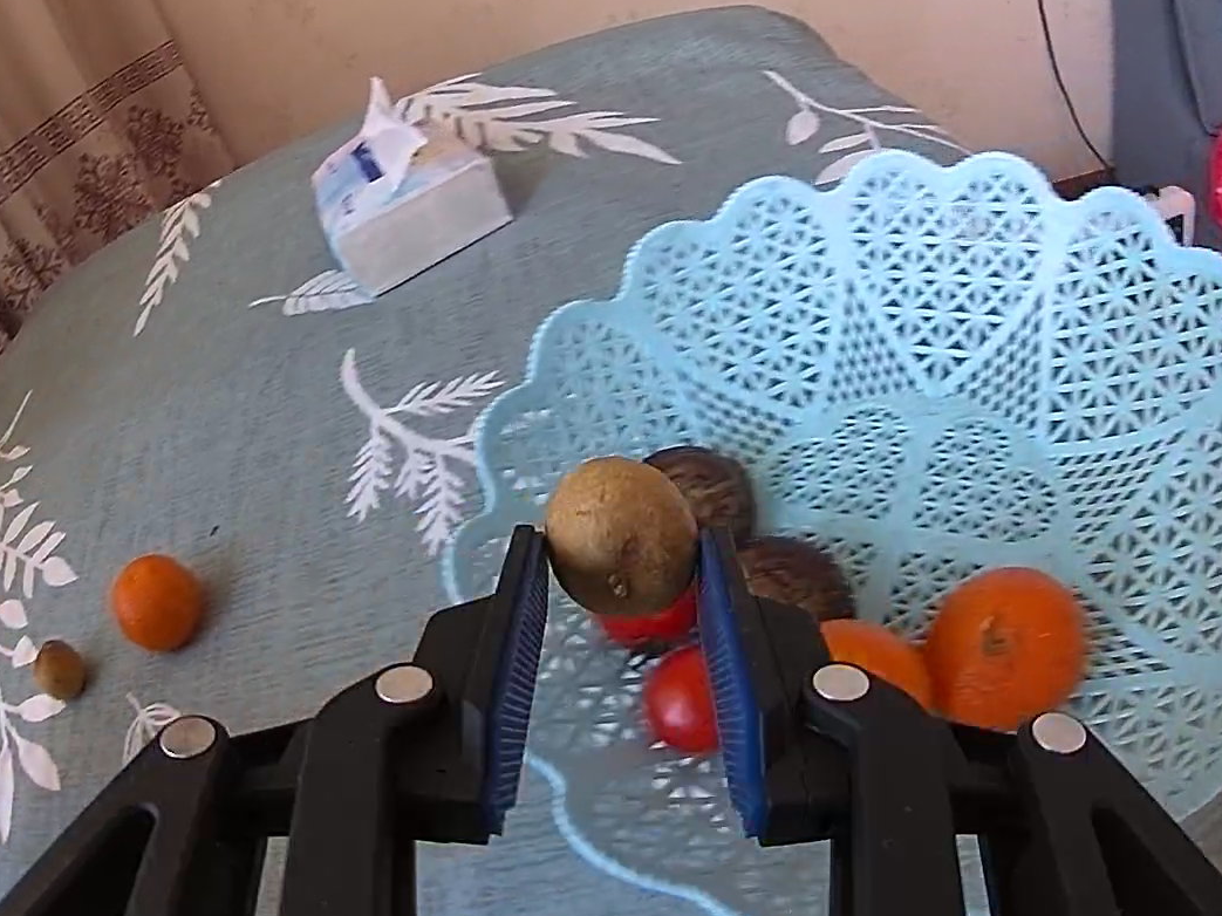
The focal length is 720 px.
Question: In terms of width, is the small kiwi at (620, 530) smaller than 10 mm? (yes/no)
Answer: no

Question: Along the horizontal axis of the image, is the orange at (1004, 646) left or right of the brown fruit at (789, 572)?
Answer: right

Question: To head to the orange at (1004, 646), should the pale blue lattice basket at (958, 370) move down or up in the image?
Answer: down

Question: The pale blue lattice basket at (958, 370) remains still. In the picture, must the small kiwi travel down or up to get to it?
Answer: up

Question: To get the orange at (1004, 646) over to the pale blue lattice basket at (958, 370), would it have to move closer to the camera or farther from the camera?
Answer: farther

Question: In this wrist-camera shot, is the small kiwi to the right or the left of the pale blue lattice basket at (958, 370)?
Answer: left

